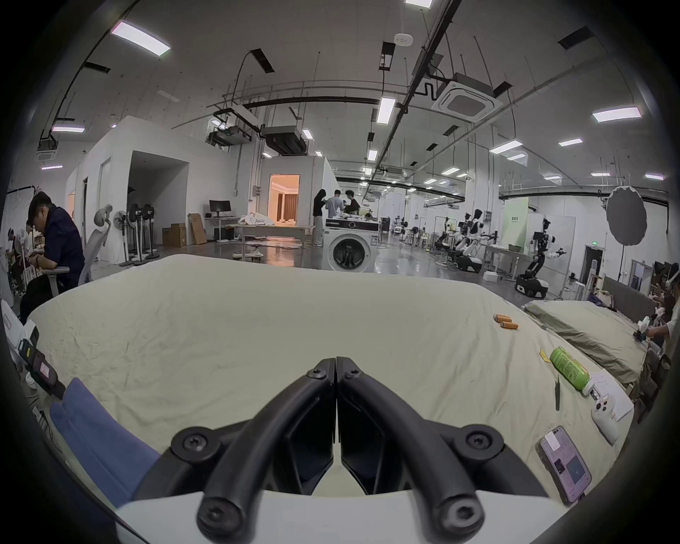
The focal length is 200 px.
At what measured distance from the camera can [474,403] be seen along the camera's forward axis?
255mm

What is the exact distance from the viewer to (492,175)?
524.5 cm

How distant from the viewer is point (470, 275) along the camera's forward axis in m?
4.003

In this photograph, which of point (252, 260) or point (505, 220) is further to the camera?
point (505, 220)

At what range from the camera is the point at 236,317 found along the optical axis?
0.494 metres

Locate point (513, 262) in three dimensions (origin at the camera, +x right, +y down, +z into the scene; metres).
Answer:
(4.689, -0.261, 4.144)

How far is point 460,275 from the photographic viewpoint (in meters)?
3.929

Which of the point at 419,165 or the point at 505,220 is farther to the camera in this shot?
the point at 419,165

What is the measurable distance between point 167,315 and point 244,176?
23.024 feet

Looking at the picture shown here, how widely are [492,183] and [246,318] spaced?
8094 mm

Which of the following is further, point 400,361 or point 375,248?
point 375,248

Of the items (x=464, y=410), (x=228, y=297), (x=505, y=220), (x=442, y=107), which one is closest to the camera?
(x=464, y=410)

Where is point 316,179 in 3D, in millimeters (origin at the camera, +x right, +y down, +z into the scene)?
(-829, -3251, 6549)

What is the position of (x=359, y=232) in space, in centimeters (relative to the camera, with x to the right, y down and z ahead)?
(20.9, -42.9, 211.9)

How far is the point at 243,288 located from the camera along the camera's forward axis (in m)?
0.706

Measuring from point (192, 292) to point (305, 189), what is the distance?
679.3 cm

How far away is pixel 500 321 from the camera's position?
1.822 feet

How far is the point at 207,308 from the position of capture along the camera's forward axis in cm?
51.5

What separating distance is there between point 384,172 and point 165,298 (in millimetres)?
8480

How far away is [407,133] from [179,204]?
349.15 inches

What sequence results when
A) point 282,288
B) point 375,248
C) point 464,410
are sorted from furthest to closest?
point 375,248 → point 282,288 → point 464,410

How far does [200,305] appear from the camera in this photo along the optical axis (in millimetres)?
523

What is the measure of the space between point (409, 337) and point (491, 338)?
0.867 feet
